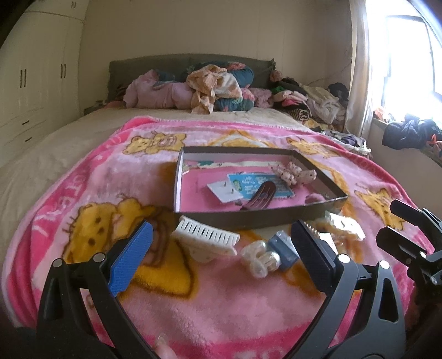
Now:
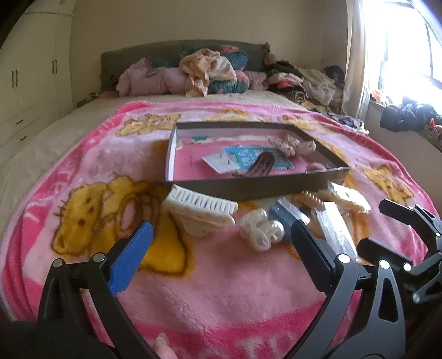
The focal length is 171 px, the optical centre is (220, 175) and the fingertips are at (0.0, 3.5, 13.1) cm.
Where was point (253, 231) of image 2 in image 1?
[252, 261]
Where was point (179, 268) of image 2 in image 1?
[185, 290]
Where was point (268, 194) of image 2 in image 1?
[269, 224]
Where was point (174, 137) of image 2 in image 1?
[180, 162]
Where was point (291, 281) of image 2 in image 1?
[284, 304]
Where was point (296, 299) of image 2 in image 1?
[287, 320]
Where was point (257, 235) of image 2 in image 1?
[256, 265]
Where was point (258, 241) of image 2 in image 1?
[256, 270]
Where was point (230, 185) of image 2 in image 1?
[233, 217]
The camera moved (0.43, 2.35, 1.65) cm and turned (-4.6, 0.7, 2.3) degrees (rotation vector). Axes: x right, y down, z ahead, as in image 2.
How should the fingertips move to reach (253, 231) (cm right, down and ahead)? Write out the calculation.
Match in image 1: (252, 261)
Lens distortion: too large to triangulate
Depth by eye: about 15.1 cm
Right of the camera: about 3.0 cm
Down from the camera: about 5.2 cm
From the fingertips = (right, down, depth) - fingertips = (3.0, 5.2, 15.1) - (0.0, 3.5, 13.1) = (3.0, 1.7, 2.0) cm
Would closing now pinch that exact spot? no
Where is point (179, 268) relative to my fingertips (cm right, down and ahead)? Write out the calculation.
Match in image 1: (185, 290)
Lens distortion: too large to triangulate
Depth by eye: about 13.7 cm
Right of the camera: about -3.8 cm
Down from the camera: about 8.5 cm
From the fingertips = (right, down, depth) - fingertips = (-3.8, 8.5, 13.7) - (0.0, 3.5, 13.1) = (-3.8, 5.0, 0.6) cm
Would closing now pinch that exact spot? no
